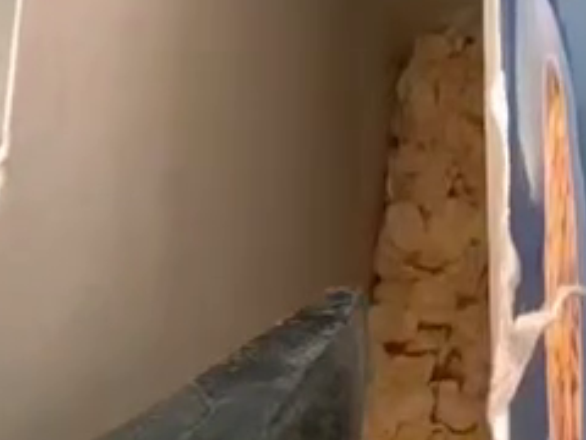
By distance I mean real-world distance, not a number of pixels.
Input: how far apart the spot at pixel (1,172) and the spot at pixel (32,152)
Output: The real-world distance between the spot at pixel (1,172) and the spot at pixel (32,152) is approximately 0.006 meters.
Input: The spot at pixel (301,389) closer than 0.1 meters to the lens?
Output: yes
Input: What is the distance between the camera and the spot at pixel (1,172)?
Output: The estimated depth of the spot at pixel (1,172) from the camera is 0.102 meters.
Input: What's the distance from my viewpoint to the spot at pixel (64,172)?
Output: The distance between the camera and the spot at pixel (64,172) comes out to 0.115 meters.
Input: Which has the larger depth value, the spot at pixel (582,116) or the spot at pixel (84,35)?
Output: Between the spot at pixel (582,116) and the spot at pixel (84,35), the greater distance from the camera belongs to the spot at pixel (582,116).
